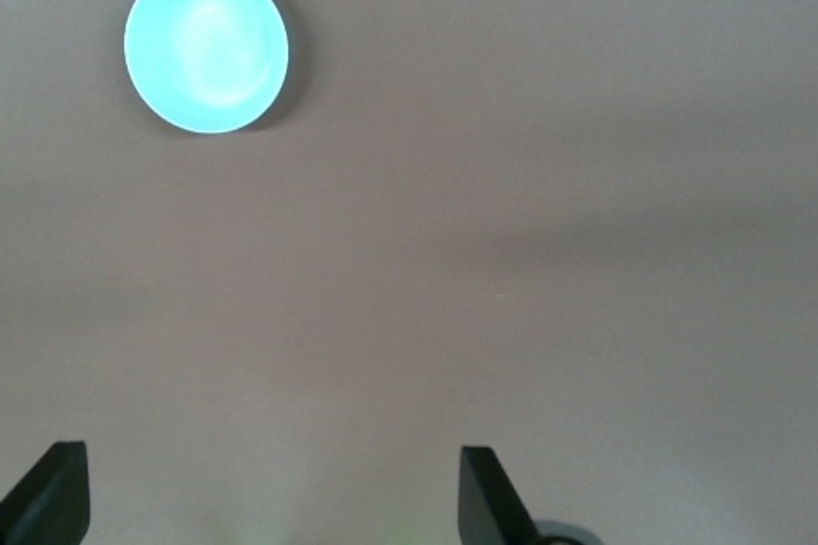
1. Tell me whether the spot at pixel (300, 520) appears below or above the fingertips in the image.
Below.
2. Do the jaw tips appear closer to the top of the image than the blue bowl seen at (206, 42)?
No.
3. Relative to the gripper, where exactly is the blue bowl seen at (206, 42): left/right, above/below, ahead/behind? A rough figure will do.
Left: 76 mm, up: 164 mm and forward: 358 mm.
